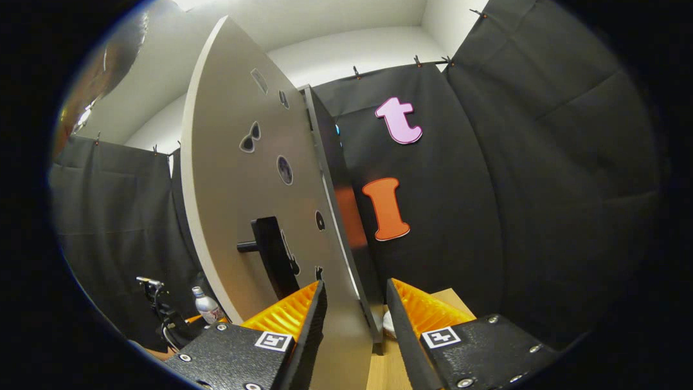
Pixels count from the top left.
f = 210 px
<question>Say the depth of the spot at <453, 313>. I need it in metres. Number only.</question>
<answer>0.082</answer>
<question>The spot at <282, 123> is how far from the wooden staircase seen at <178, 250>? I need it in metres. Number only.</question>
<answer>wooden staircase not visible</answer>
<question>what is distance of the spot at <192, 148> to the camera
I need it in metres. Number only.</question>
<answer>0.110</answer>
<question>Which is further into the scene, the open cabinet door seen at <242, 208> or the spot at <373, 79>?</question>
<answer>spot at <373, 79></answer>
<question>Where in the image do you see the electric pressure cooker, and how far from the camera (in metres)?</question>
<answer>can't see any electric pressure cooker</answer>
